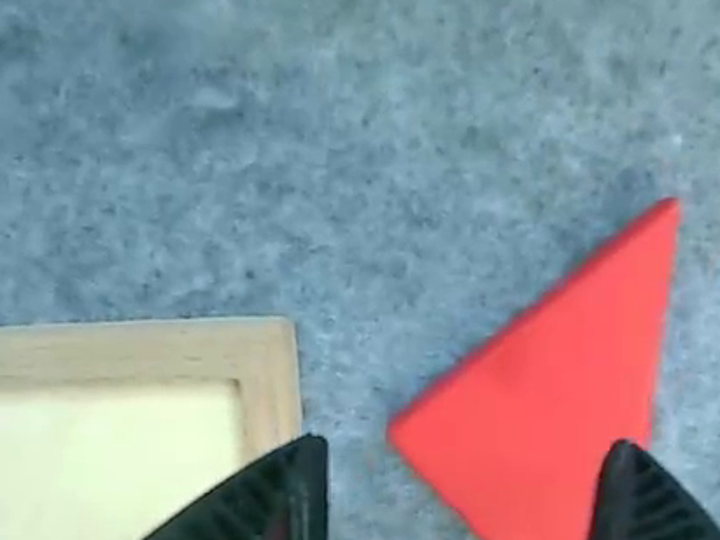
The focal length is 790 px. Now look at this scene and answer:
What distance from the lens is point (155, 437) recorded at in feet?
0.526

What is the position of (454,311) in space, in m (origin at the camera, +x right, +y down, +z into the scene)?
(0.018, 0.008, 0.153)

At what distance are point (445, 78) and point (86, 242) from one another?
76 millimetres

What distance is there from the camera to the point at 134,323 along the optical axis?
15.5 cm

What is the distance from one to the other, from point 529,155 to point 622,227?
0.022 m

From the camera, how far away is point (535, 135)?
14.7 cm

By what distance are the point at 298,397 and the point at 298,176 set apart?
0.043 metres

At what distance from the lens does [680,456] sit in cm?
15.3

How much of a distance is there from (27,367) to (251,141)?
6.2 centimetres

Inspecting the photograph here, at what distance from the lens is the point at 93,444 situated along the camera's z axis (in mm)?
162

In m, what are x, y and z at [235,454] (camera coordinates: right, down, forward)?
(-0.025, 0.038, 0.160)

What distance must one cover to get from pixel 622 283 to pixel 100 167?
0.330ft

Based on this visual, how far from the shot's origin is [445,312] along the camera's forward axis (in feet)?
0.503

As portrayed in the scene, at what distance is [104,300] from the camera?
159 mm

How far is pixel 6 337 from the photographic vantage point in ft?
0.505

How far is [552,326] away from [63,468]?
4.06 inches

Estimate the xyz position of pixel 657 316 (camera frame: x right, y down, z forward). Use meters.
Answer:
(0.054, 0.008, 0.143)

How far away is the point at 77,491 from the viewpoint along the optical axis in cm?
16.4
